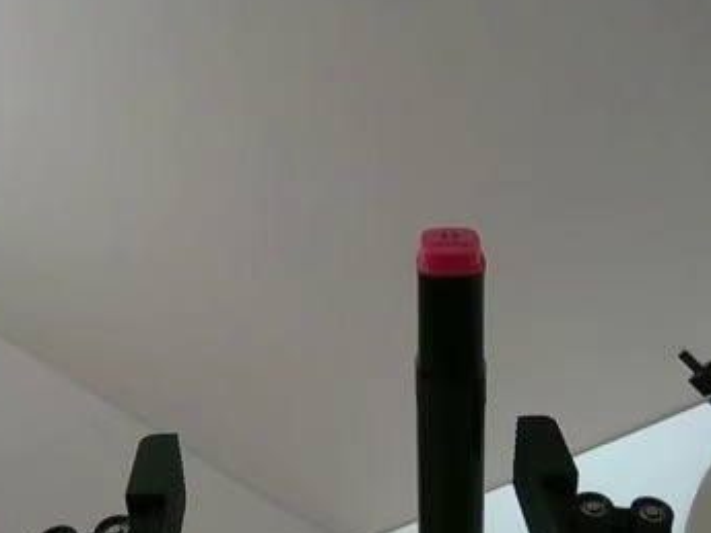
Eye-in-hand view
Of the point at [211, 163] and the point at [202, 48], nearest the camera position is the point at [202, 48].
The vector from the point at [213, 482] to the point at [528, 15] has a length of 70 cm.
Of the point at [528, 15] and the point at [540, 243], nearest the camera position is the point at [528, 15].
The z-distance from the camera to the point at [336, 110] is 45 cm.
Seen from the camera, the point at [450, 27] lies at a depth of 38 cm.
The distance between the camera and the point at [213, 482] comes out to 92 cm.
